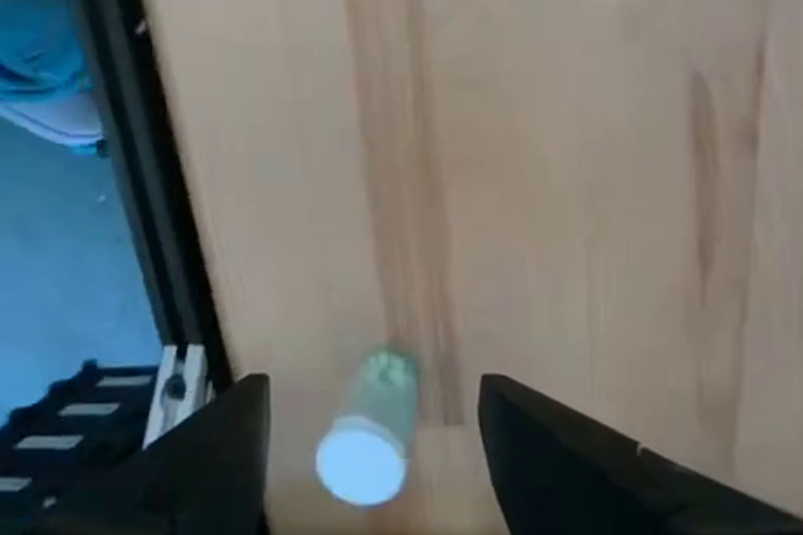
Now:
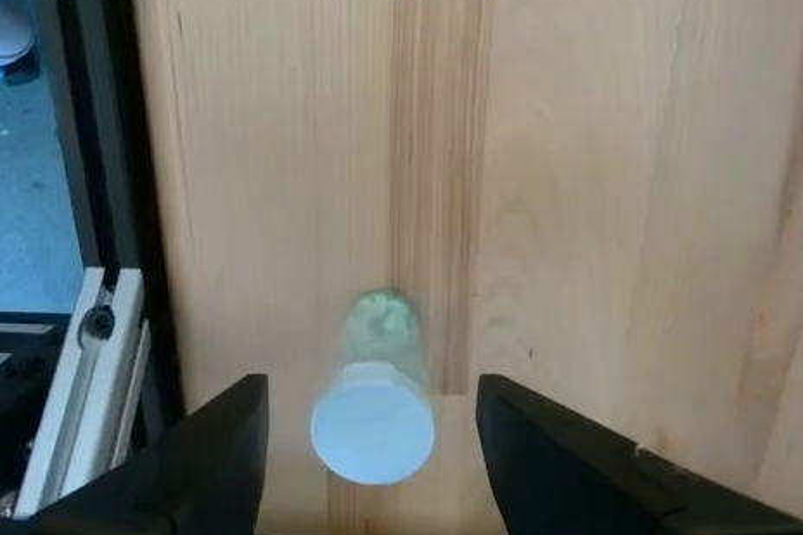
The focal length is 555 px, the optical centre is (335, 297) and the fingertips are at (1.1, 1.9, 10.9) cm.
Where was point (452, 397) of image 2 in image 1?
[452, 426]
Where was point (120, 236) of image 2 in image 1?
[185, 319]
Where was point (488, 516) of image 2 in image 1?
[498, 525]
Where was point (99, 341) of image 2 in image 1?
[176, 402]
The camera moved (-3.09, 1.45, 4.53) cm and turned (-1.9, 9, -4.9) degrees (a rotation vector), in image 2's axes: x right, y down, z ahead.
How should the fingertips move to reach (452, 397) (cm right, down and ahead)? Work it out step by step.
Same point in image 1: (452, 426)
Lens distortion: small
Corrected for the turn = (452, 426) rotated by (1.9, -9, 4.9) degrees = (352, 410)
Parallax in x = 352 − 452 = -100 px
Pixels from centre = 352 − 335 = 17 px
Depth = (focal length × move right − pixels from centre × move ahead) / parallax = (555 × (-3.09) − 17 × 4.53) / (-100) = (-1714.95 − 77.01) / (-100) = -1791.96 / (-100) = 17.9 cm
Right of the camera = (x − centre x) × depth / focal length = (452 − 335) × 17.9 / 555 = 3.8 cm
Down from the camera = (y − centre y) × depth / focal length = (397 − 297) × 17.9 / 555 = 3.2 cm
From the fingertips = (right, down, depth) − fingertips = (3.8, 3.2, 17.9) − (1.1, 1.9, 10.9) = (2.7, 1.3, 7.0) cm
Between the fingers? no
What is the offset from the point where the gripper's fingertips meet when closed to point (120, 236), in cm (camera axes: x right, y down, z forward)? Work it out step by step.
Same point in image 1: (185, 319)
Lens distortion: small
Corrected for the turn = (185, 319) rotated by (1.9, -9, 4.9) degrees = (86, 284)
Parallax in y = 284 − 236 = 48 px
Pixels from centre = 284 − 297 = -13 px
Depth = (focal length × move down − pixels from centre × move ahead) / parallax = (555 × 1.45 − (-13) × 4.53) / 48 = (804.75 − (-58.89)) / 48 = 863.64 / 48 = 18.0 cm
Right of the camera = (x − centre x) × depth / focal length = (120 − 335) × 18.0 / 555 = -7.0 cm
Down from the camera = (y − centre y) × depth / focal length = (236 − 297) × 18.0 / 555 = -2.0 cm
From the fingertips = (right, down, depth) − fingertips = (-7.0, -2.0, 18.0) − (1.1, 1.9, 10.9) = (-8.1, -3.9, 7.1) cm
Between the fingers? no
